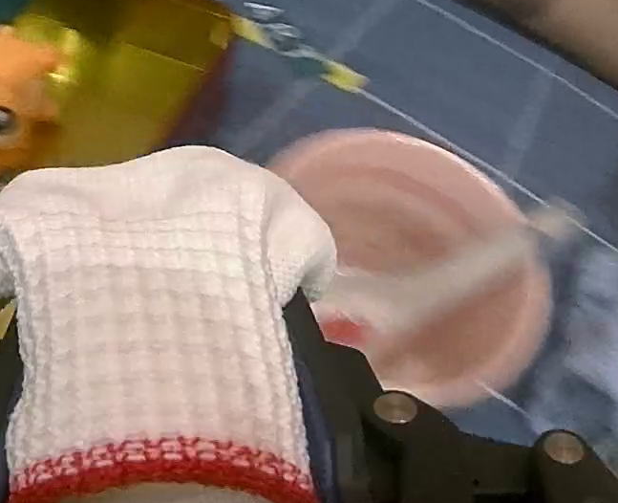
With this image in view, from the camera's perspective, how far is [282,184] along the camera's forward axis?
118mm

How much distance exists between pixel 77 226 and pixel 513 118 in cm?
31.7

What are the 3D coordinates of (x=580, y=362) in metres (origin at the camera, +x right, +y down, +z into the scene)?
(0.106, 0.046, 0.209)

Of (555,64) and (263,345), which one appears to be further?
(555,64)

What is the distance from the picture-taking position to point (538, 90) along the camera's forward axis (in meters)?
0.374

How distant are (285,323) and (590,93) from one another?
0.380m

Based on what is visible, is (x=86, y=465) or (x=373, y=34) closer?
(x=86, y=465)

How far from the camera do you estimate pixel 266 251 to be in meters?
0.105

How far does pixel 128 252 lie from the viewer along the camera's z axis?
3.64 inches

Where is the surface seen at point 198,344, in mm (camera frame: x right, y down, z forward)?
(-16, 14, 85)

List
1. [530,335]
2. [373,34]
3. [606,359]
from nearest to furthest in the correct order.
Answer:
[530,335]
[606,359]
[373,34]

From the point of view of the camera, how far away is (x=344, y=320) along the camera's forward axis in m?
0.219

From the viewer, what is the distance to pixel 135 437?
0.236 feet

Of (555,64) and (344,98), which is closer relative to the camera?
(344,98)

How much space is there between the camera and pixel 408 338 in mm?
210

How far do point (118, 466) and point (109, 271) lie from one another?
1.27 inches

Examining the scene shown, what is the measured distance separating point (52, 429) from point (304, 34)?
0.319 meters

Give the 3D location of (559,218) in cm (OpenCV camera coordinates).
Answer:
(14.3, -1.3, 31.3)

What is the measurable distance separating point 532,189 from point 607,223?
5.6cm

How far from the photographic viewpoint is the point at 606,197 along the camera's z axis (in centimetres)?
33.5

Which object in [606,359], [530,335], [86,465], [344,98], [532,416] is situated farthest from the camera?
[344,98]

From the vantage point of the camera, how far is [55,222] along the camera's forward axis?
3.64 inches
